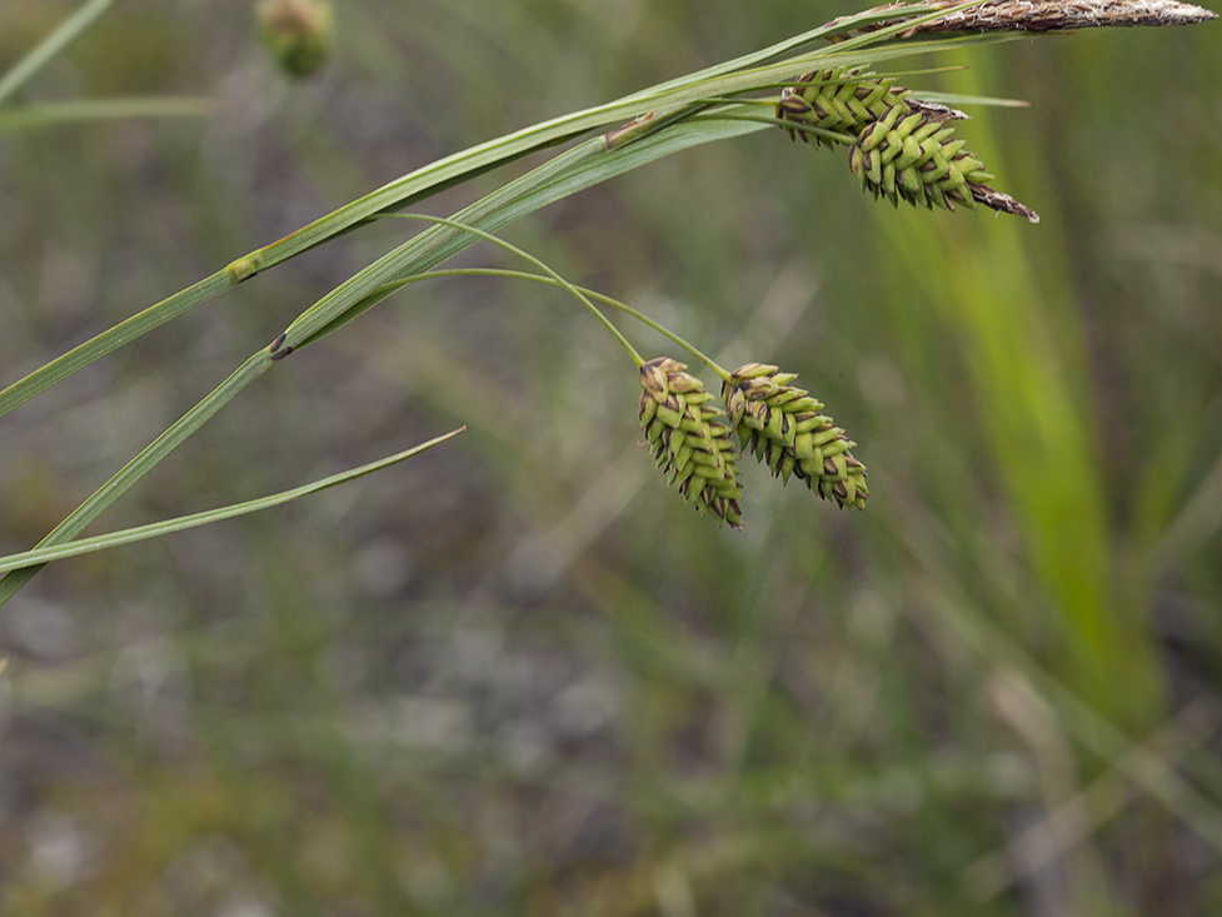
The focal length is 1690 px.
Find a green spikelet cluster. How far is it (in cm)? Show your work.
Location: (892, 139)
Opposite edges: (784, 86), (1037, 220)
Span in the image = √((1037 - 784)² + (220 - 86)²) = 286 px
Real span ≈ 2.8 cm
Depth = focal length × real span / span in the image = 1690 × 2.8 / 286 = 16.5 cm
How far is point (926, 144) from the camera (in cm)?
16.3
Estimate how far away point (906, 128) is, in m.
0.17
